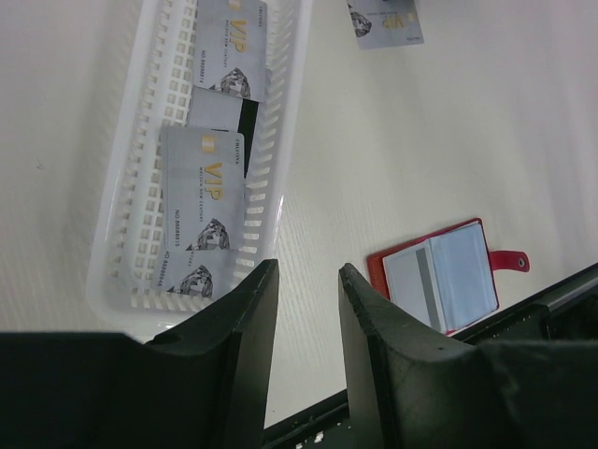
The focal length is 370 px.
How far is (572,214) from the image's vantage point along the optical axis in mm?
485

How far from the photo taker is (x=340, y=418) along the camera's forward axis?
0.311 m

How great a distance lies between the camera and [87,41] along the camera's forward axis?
234mm

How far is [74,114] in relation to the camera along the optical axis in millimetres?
229

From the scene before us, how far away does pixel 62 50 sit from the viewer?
0.746 ft

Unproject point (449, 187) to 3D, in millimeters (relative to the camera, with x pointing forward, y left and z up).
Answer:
(379, -152, 39)

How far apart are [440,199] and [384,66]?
0.142m

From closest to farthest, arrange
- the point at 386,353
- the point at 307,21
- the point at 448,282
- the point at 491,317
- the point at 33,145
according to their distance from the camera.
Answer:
the point at 386,353
the point at 33,145
the point at 307,21
the point at 448,282
the point at 491,317

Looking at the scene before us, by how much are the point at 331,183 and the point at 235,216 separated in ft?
0.299

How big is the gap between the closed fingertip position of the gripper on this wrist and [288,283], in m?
0.146

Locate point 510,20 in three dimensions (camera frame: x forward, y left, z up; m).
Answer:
(0.437, -0.250, 0.248)

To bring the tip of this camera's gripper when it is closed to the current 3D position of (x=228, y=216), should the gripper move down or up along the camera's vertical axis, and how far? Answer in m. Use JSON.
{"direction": "up", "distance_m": 0.025}

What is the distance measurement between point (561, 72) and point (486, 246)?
0.932 feet

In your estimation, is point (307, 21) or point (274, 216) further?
point (307, 21)

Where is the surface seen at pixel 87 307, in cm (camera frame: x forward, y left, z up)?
(22.9, 13.7, -5.2)

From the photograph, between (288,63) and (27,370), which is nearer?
(27,370)

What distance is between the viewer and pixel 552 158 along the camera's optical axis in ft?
1.536

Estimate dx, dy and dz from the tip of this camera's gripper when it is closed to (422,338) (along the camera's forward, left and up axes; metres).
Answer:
(-0.075, -0.023, -0.004)

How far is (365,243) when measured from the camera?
328 millimetres

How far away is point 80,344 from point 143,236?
229 millimetres

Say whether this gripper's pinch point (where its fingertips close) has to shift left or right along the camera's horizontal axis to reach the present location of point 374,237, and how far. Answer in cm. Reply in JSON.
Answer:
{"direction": "right", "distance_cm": 6.3}

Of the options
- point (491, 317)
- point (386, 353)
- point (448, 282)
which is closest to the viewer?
point (386, 353)

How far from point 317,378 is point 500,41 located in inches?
16.83

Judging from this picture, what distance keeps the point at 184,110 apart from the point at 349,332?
0.217 m

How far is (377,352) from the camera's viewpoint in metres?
0.064

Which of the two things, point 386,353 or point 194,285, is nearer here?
point 386,353

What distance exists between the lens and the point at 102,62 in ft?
0.779
